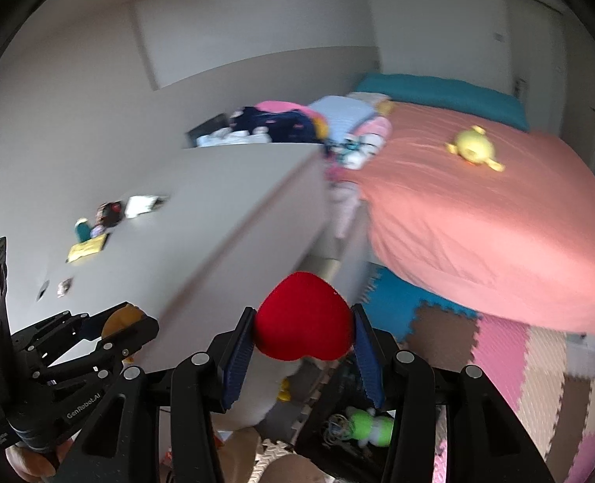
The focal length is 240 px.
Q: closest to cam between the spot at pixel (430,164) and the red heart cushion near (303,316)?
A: The red heart cushion near (303,316), by the look of it.
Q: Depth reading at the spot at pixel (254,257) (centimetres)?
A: Looks like 33.8 centimeters.
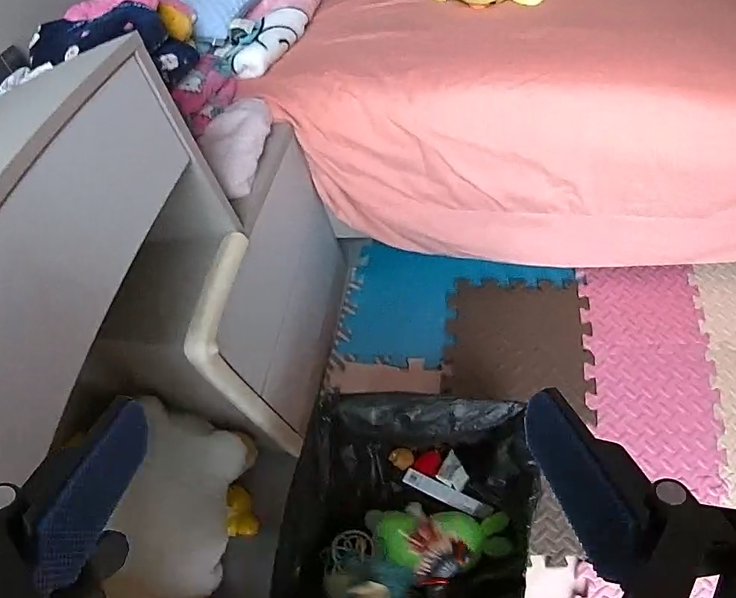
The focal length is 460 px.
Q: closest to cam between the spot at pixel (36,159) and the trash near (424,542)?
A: The spot at pixel (36,159), by the look of it.
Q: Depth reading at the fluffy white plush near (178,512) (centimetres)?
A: Looks like 64.8 centimeters.
